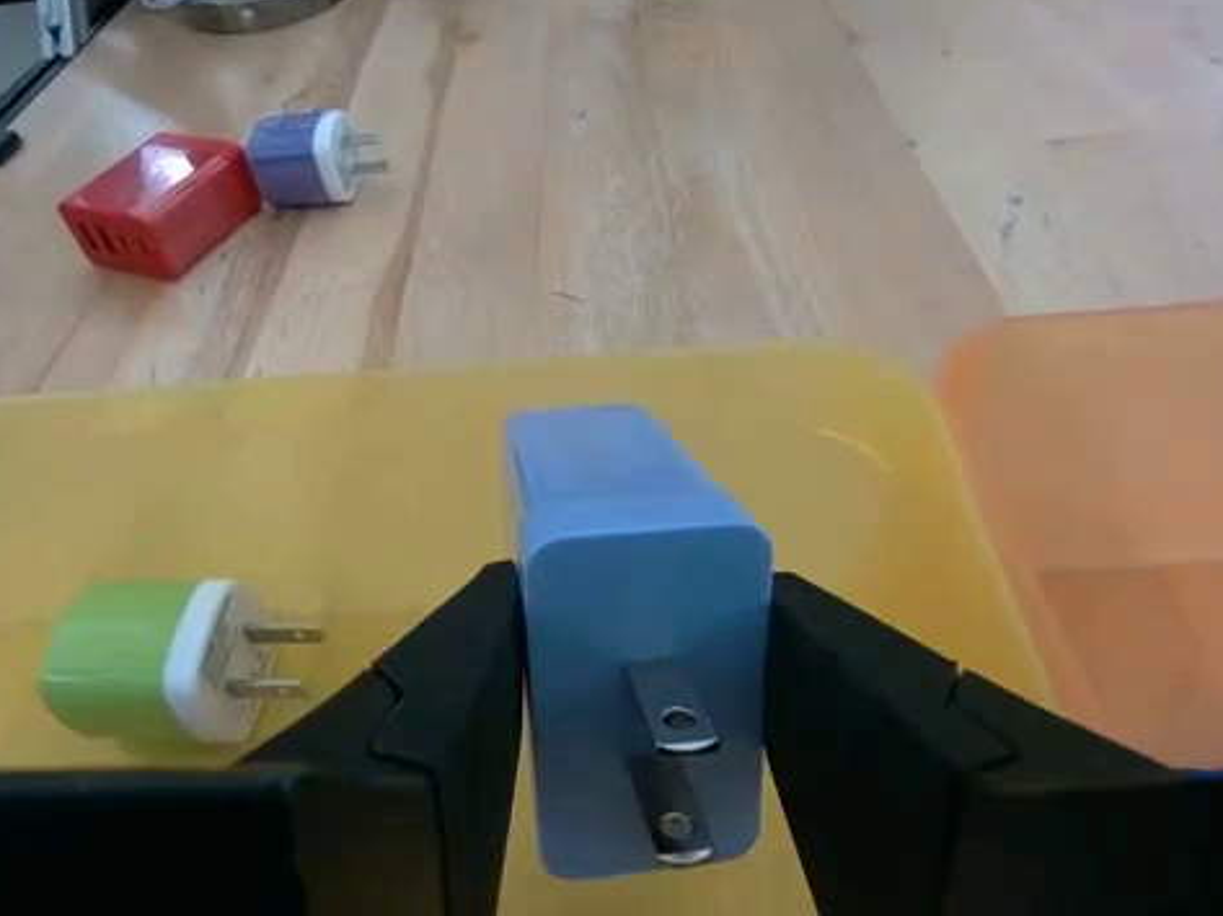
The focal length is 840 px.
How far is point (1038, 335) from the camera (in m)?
0.144
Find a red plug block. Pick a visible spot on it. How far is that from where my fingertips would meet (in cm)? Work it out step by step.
Where the fingertips would meet: at (635, 599), depth: about 10.9 cm
Red plug block: at (171, 200), depth: about 29.4 cm
Ahead = object depth - fingertip depth = 29.4 - 10.9 = 18.5 cm
Right of the fingertips: about -14.5 cm
Down from the fingertips: about -10.9 cm
Distance = sqrt(ahead^2 + right^2 + down^2) = sqrt(18.5^2 + (-14.5)^2 + (-10.9)^2) = 25.9 cm
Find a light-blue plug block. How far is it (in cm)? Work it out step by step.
Position in the image: (642, 544)
Edge pixels: (529, 646), (763, 628)
Apparent size = sqrt((763 - 529)^2 + (646 - 628)^2) = 235 px
True size: about 2.6 cm
Depth = focal length * true size / apparent size = 840 * 2.6 / 235 = 9.3 cm
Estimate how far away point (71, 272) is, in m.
0.316
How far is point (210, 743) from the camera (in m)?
0.168
